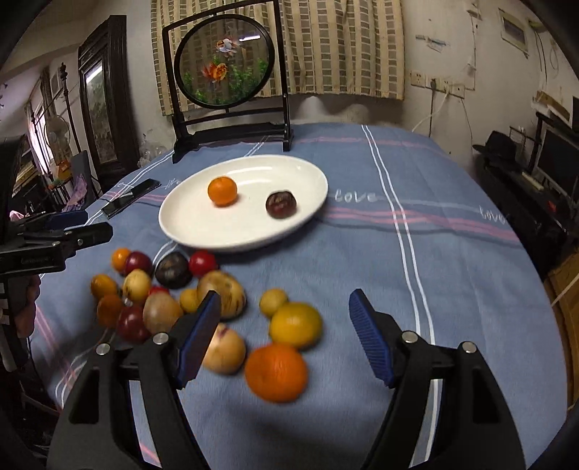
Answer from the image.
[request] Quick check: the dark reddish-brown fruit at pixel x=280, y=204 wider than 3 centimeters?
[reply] yes
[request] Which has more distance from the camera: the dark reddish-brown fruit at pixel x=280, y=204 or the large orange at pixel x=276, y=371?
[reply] the dark reddish-brown fruit
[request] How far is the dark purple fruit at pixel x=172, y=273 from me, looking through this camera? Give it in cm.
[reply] 21.6 centimeters
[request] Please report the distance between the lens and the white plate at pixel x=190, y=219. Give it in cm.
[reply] 31.6 centimeters
